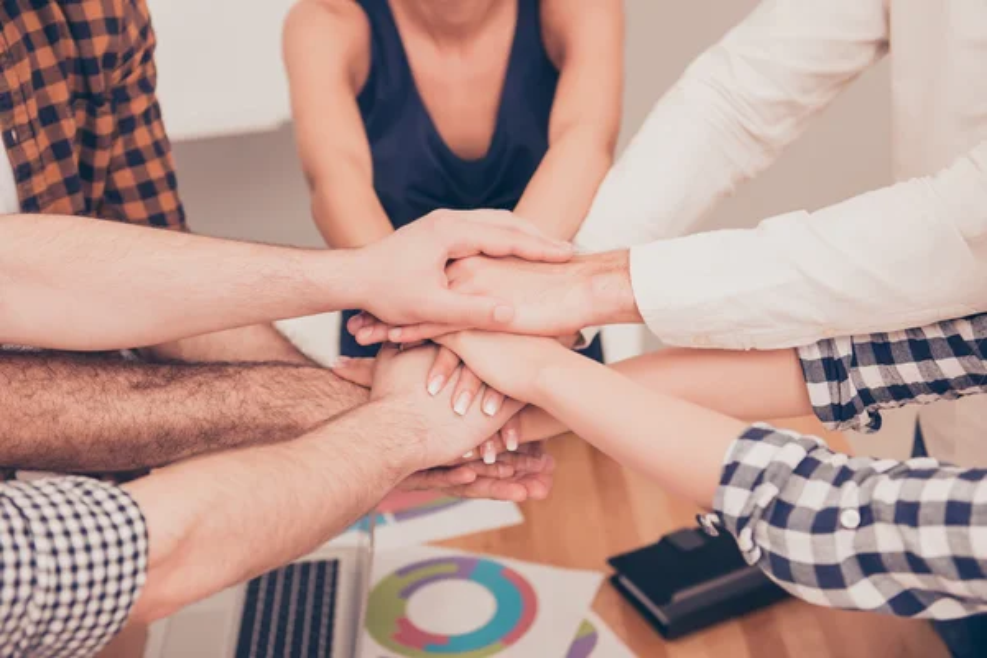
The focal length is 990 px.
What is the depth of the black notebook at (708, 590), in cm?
115.3
